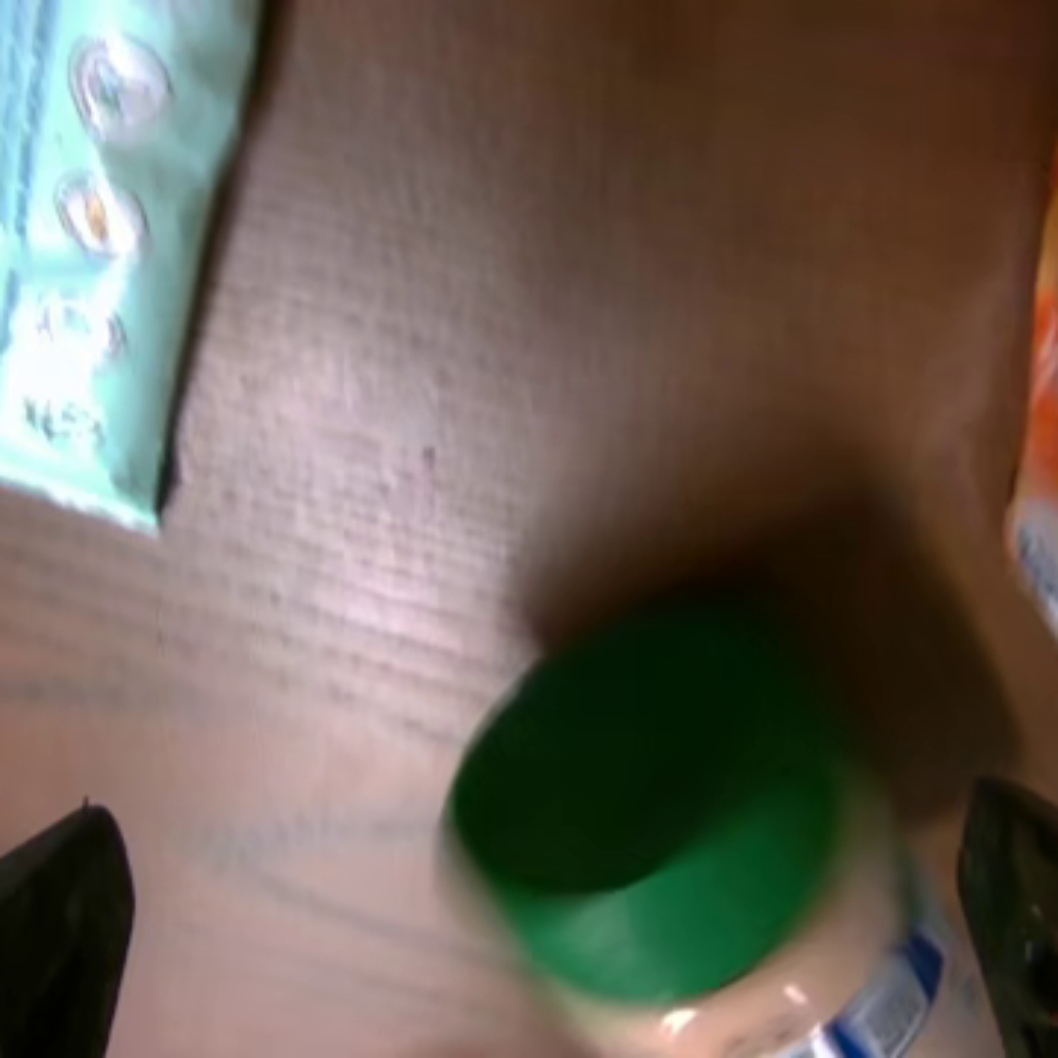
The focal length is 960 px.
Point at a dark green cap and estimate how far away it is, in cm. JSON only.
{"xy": [645, 806], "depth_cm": 13.2}
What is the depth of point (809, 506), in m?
0.169
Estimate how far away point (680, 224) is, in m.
0.147
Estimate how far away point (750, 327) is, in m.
0.154
